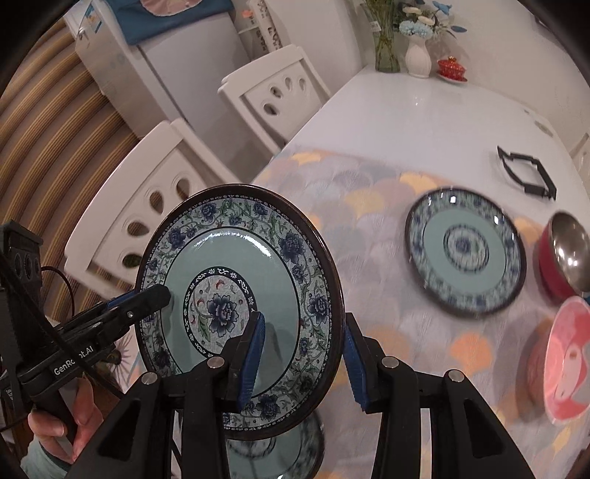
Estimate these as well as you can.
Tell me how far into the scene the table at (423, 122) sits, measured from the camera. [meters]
0.366 m
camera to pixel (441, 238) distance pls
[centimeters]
23.7 cm
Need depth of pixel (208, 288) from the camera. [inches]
6.0 in
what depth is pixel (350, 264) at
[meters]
0.258 m
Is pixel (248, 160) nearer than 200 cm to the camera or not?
yes
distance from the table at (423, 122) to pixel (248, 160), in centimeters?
92.3 cm
